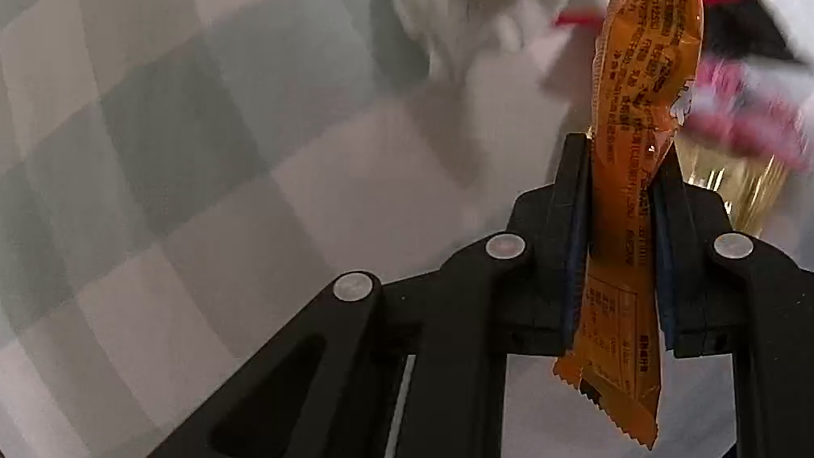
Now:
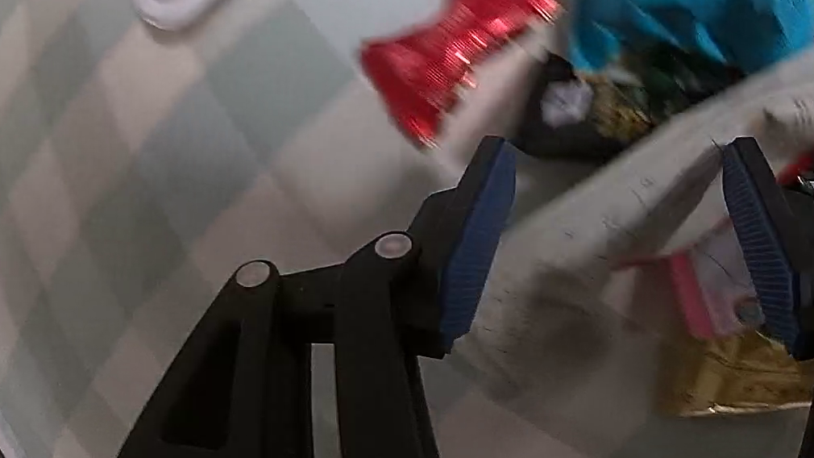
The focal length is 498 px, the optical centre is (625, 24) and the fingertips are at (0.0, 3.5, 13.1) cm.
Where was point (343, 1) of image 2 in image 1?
out of view
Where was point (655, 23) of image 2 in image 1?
out of view
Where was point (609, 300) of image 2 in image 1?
[536, 53]
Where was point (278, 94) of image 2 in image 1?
out of view
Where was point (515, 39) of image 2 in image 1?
out of view
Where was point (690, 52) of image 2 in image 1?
out of view
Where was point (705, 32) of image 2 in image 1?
out of view
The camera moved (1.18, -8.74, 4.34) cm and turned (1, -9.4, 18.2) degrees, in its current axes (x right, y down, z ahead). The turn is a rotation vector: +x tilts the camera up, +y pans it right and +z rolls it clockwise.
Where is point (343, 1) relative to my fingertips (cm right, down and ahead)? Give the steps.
In image 1: out of view, so can't triangulate
Depth by eye ≈ 21.4 cm
Right of the camera ≈ -13.7 cm
Down from the camera ≈ -1.1 cm
From the fingertips = (right, down, depth) - fingertips = (-13.7, -1.1, 21.4) - (0.0, 3.5, 13.1) = (-13.7, -4.6, 8.3) cm
Is that point where the fingertips would close? no
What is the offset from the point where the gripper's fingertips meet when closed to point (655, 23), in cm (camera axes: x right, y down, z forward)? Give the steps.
In image 1: out of view, so can't triangulate
Depth by eye ≈ 20.1 cm
Right of the camera = (x - centre x) * depth / focal length = (655 - 625) * 20.1 / 498 = 1.2 cm
Down from the camera = (y - centre y) * depth / focal length = (23 - 24) * 20.1 / 498 = 0.0 cm
From the fingertips = (right, down, depth) - fingertips = (1.2, 0.0, 20.1) - (0.0, 3.5, 13.1) = (1.2, -3.5, 7.0) cm
Is that point where the fingertips would close? no
